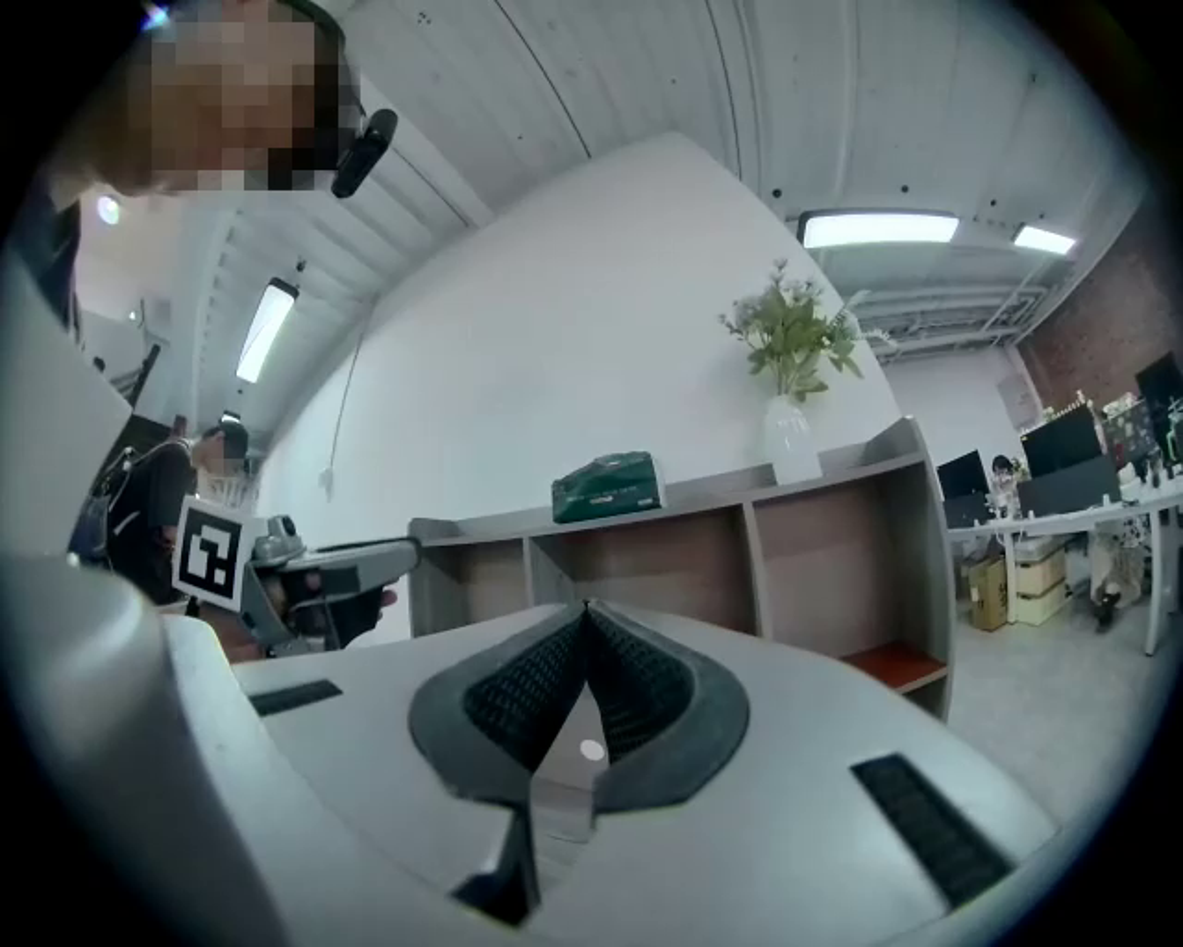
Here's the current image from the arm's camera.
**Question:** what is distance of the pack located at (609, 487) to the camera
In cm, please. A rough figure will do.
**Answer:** 39 cm

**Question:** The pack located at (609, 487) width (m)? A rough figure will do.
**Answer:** 0.09 m

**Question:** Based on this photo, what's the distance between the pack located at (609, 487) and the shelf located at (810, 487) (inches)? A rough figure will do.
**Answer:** 10 in

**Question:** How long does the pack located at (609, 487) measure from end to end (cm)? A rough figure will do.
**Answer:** 16 cm

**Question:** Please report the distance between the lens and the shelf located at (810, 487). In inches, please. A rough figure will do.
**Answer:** 12 in

